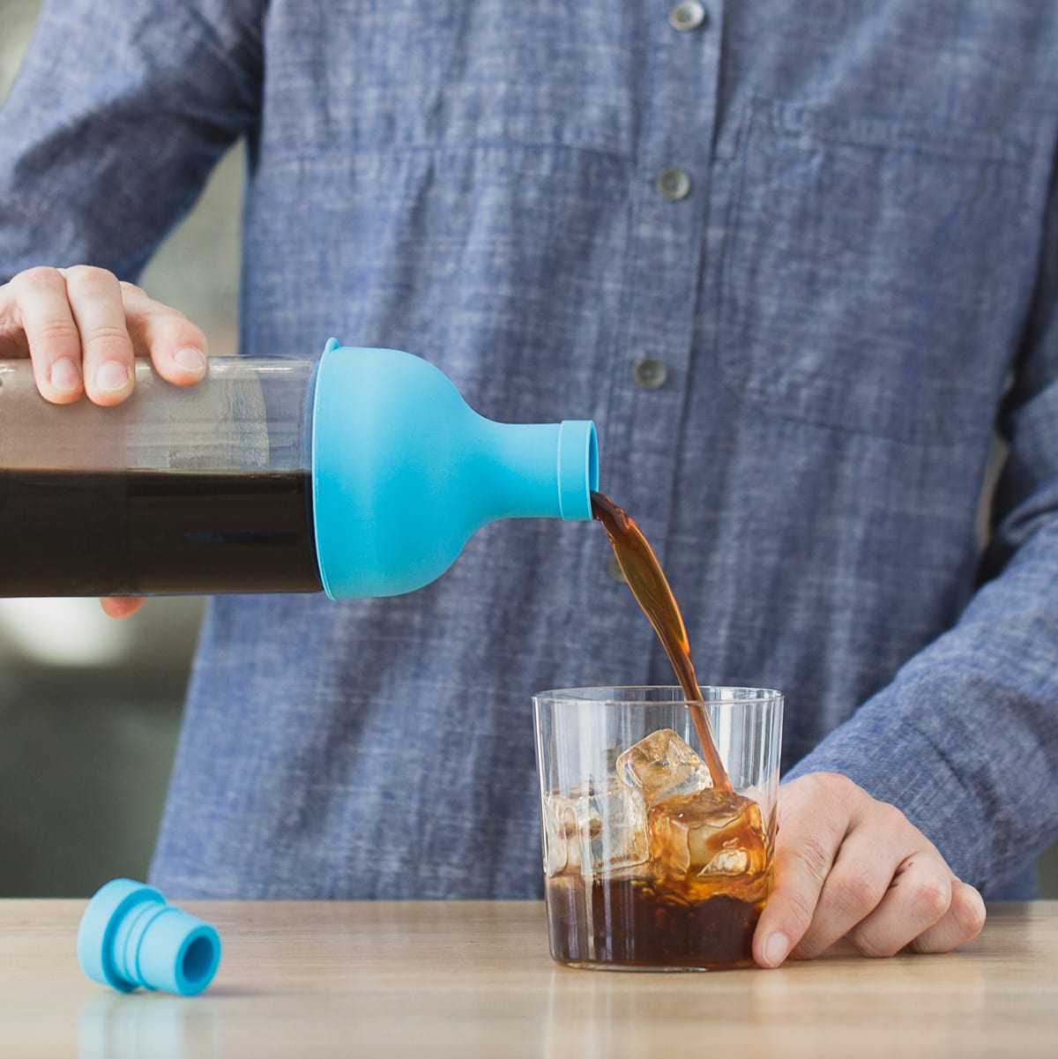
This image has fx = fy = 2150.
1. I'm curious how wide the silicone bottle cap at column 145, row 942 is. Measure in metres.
roughly 0.05 m
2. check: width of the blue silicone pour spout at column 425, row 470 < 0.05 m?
nope
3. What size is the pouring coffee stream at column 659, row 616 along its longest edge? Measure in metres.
roughly 0.11 m
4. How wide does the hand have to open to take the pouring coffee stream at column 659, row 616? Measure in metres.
roughly 0.01 m
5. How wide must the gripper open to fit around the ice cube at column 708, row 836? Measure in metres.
roughly 0.04 m
